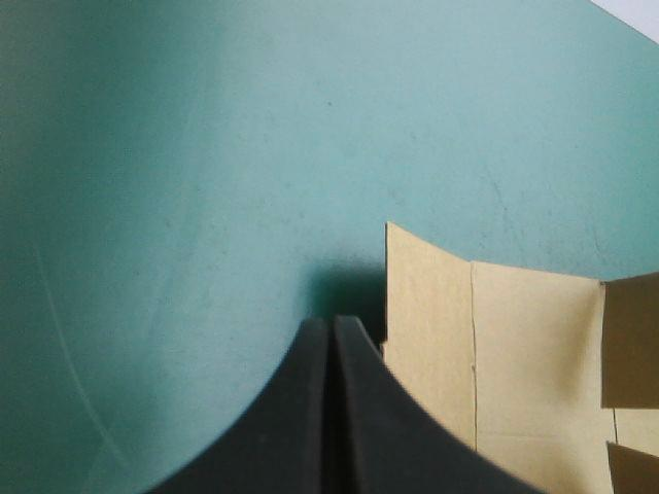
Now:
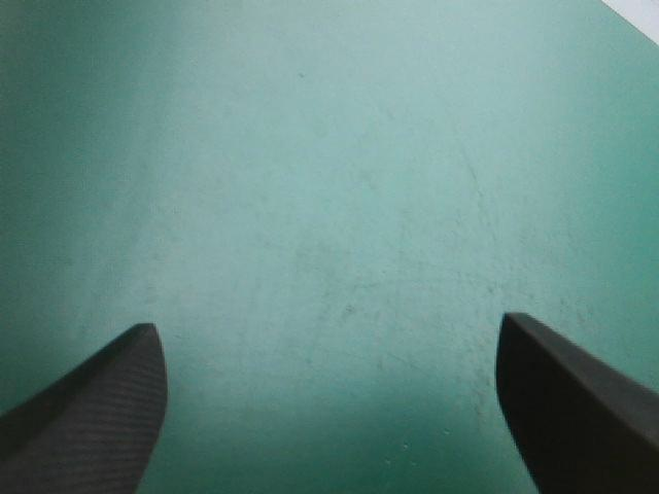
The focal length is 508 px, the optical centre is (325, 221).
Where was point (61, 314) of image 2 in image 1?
[128, 319]
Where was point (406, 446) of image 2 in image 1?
hidden
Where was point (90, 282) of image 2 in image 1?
[152, 291]
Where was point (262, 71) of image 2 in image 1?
[295, 102]
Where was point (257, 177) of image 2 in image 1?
[294, 196]
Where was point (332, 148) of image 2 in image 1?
[361, 168]
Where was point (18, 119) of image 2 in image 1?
[89, 152]
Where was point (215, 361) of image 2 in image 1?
[262, 363]
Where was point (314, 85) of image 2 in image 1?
[343, 113]
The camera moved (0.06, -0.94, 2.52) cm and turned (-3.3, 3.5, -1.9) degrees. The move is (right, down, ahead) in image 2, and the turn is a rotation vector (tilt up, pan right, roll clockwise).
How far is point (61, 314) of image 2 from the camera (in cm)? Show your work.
Match in image 1: (128, 319)
Lens distortion: small
Corrected for the turn = (128, 319) rotated by (3.3, -3.5, 1.9) degrees = (91, 284)
Shift in x = 91 - 61 = 30 px
Pixels from centre = 91 - 325 = -234 px
Depth = (focal length * move right - pixels from centre * move ahead) / shift = (508 * 0.06 - (-234) * 2.52) / 30 = (30.48 - (-589.68)) / 30 = 620.16 / 30 = 20.7 cm
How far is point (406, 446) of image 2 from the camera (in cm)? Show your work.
Match in image 1: hidden, so can't triangulate
Depth ~ 28.2 cm
